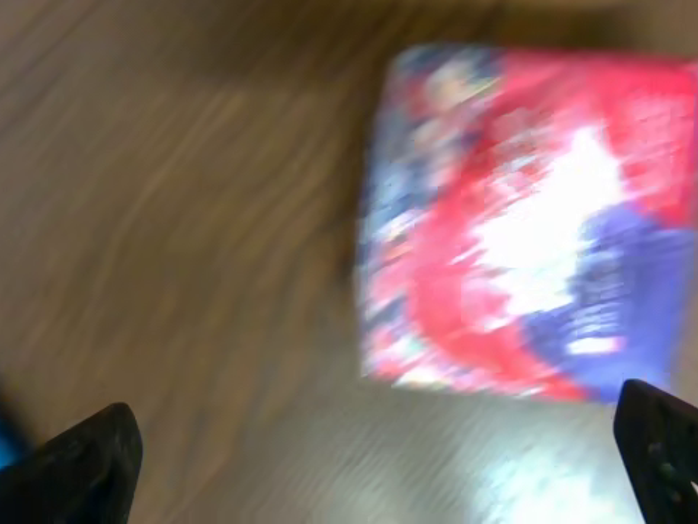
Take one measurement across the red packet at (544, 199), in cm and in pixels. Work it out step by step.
True size ≈ 13.0 cm
Endpoints: (532, 397), (554, 51)
Size in the image = √((554 - 532)² + (397 - 51)²) = 347 px
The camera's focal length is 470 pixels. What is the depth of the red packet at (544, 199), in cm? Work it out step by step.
Distance from the camera = focal length × true size / size in the image = 470 × 13.0 / 347 = 17.6 cm
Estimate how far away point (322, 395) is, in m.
0.246
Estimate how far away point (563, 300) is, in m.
0.174
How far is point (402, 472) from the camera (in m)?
0.247
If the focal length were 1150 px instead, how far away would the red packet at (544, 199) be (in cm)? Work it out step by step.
Distance from the camera = focal length × true size / size in the image = 1150 × 13.0 / 347 = 43.1 cm
